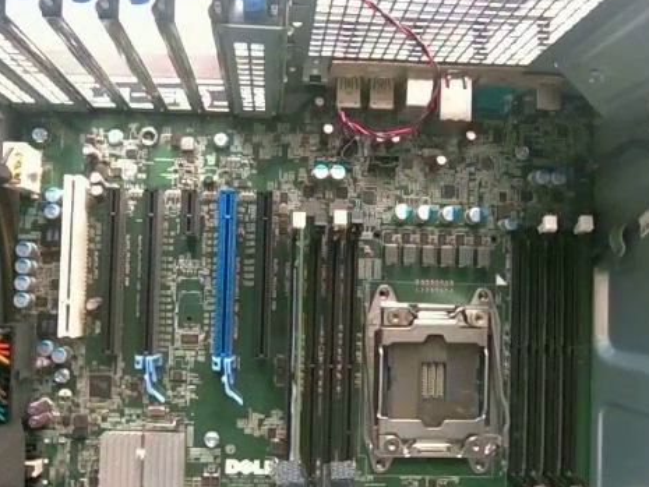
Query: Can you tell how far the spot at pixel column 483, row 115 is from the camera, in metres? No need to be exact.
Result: Roughly 0.32 metres from the viewpoint.
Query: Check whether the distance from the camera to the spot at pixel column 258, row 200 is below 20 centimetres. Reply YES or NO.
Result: NO
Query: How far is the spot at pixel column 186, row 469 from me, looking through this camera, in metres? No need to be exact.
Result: It's about 0.29 metres away.
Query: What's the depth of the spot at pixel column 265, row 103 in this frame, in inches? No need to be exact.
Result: 11 inches.
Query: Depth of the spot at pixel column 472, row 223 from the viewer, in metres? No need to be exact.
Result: 0.31 metres.
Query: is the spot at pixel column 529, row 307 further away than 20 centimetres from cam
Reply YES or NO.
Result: YES
